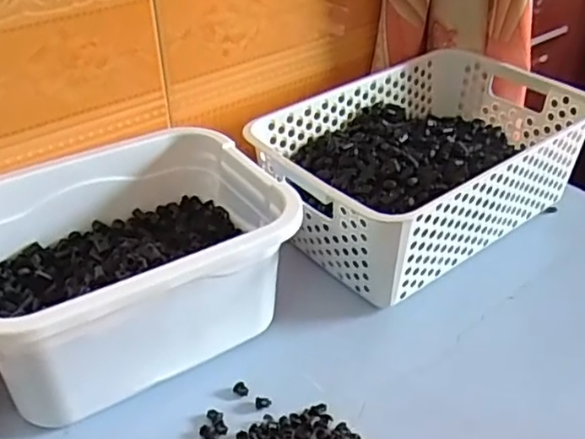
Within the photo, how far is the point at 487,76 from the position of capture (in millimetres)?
692

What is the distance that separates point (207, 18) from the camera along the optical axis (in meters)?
0.566

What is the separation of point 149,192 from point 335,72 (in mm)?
256

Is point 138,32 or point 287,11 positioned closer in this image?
point 138,32

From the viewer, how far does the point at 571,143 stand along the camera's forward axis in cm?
60.1

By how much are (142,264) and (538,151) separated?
14.00 inches

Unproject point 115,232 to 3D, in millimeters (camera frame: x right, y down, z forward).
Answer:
(-154, 11, 556)

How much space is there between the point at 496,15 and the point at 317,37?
0.614 ft

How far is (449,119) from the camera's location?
72.4 cm

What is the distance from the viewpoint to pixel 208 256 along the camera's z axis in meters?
0.432

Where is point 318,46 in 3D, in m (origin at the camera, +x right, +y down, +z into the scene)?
(0.028, -0.181, 0.670)

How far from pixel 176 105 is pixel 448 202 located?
0.264m

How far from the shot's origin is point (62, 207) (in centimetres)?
54.8

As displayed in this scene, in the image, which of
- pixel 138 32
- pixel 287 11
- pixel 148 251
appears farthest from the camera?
pixel 287 11

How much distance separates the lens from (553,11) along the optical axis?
120.0cm

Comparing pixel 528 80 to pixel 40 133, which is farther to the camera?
pixel 528 80

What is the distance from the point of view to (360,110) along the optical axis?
0.678 m

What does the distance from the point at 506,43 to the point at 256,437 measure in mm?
474

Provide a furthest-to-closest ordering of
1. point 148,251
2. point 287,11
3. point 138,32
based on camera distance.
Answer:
point 287,11 > point 138,32 > point 148,251

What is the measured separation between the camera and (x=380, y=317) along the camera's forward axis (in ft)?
1.815

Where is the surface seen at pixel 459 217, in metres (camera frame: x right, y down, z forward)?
(0.141, -0.002, 0.538)

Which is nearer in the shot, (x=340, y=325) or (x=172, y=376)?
(x=172, y=376)

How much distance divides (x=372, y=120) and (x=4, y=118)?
0.351m
